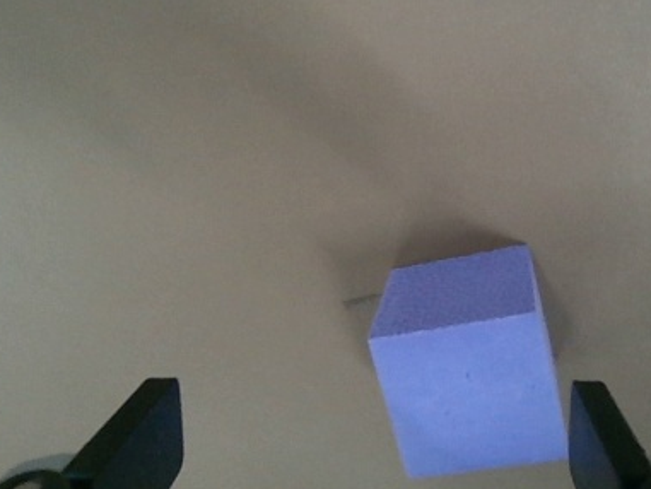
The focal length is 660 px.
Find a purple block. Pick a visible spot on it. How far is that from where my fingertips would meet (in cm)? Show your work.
Where the fingertips would meet: at (375, 418), depth: about 16.4 cm
Purple block: at (465, 361), depth: about 22.2 cm
Forward = object depth - fingertip depth = 22.2 - 16.4 = 5.8 cm
Right of the fingertips: about 2.7 cm
Down from the fingertips: about 0.3 cm
Straight-line distance = sqrt(forward^2 + right^2 + down^2) = sqrt(5.8^2 + 2.7^2 + 0.3^2) = 6.4 cm
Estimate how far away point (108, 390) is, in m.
0.324
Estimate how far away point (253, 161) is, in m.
0.281
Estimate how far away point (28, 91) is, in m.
0.285
